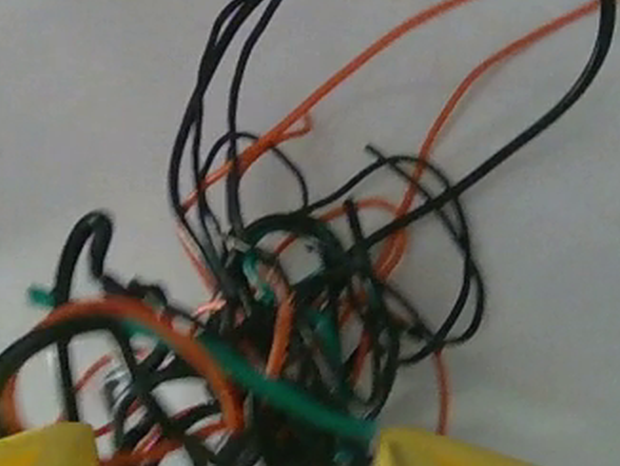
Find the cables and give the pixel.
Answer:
[276, 307]

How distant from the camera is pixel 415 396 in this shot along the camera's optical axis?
7.29 inches

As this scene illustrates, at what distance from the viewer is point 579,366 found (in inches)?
6.84

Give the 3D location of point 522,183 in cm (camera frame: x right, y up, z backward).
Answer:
(4.9, 1.2, -18.0)

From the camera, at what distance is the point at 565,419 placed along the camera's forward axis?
6.85 inches

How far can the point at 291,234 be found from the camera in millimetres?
195

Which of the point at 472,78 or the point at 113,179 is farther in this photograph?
the point at 113,179

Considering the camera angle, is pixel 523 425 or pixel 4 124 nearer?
pixel 523 425

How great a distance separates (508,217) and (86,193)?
0.399 ft

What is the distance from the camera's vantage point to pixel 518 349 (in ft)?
0.585

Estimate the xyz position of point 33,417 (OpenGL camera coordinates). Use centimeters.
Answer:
(-8.4, -5.6, -22.2)

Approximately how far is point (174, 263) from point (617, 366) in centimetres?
11.3

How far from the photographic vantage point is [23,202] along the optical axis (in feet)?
0.754

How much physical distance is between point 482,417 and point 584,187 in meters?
0.057

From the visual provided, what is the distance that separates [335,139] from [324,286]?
40 millimetres

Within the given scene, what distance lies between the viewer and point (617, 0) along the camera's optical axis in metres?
0.176

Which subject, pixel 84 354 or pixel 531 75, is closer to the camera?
pixel 531 75

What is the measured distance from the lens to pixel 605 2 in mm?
175
